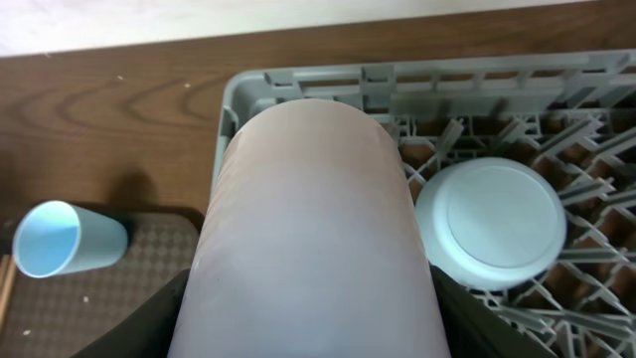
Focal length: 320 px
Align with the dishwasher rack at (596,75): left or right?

right

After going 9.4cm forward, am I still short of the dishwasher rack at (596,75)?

yes

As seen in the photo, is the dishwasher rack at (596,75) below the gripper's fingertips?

no

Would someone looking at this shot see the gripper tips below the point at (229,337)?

no

